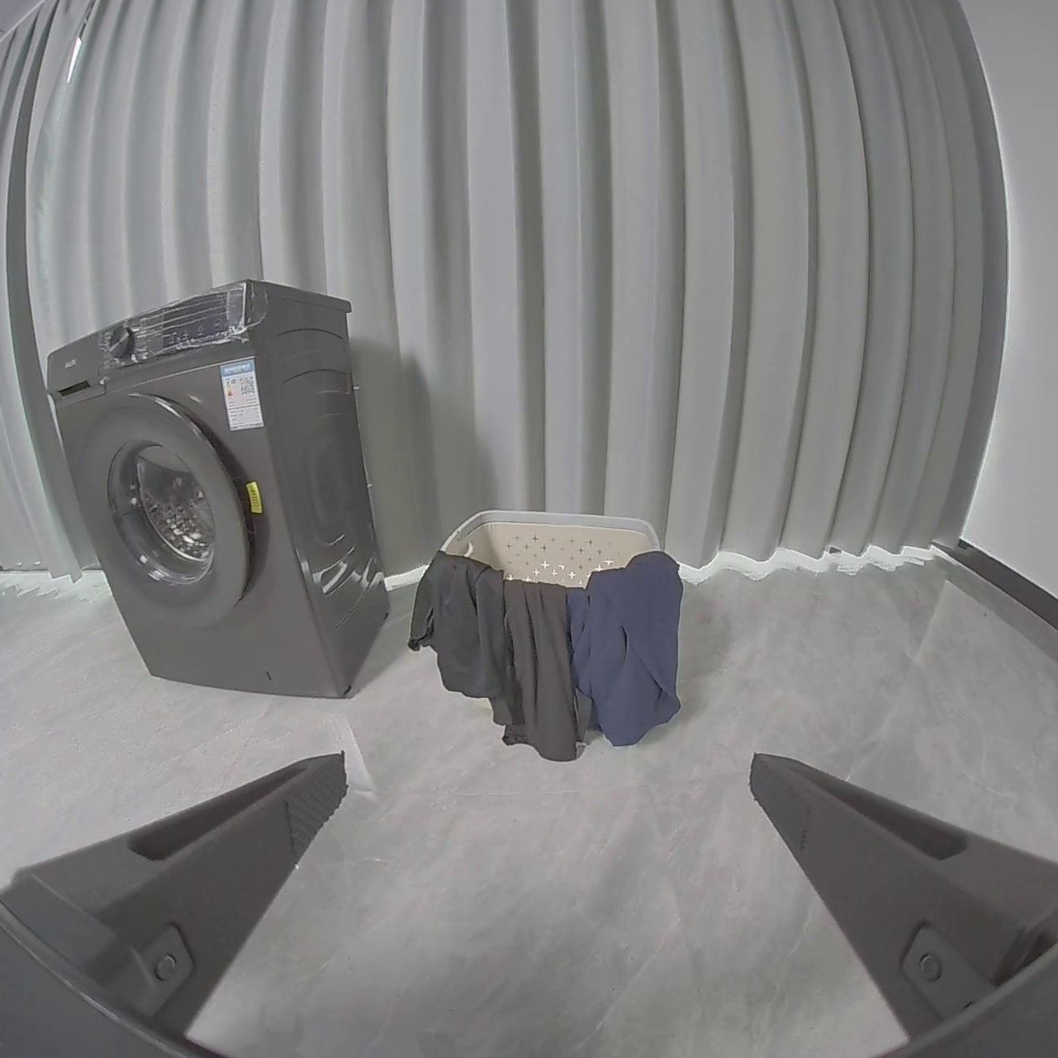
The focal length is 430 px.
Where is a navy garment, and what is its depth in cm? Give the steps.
Position in the image: (628, 646)
Opposite edges: (572, 654), (678, 645)
Apparent size = sqrt((678 - 572)^2 + (654 - 645)^2) = 106 px
Actual size ≈ 17.3 cm
Depth = focal length * actual size / apparent size = 430 * 17.3 / 106 = 70.2 cm
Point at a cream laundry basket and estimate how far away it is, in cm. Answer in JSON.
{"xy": [554, 545], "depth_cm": 93.4}
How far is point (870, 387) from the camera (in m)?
1.159
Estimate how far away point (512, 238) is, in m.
0.960
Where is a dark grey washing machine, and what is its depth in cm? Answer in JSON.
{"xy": [216, 490], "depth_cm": 62.7}
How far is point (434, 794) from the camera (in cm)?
67.6
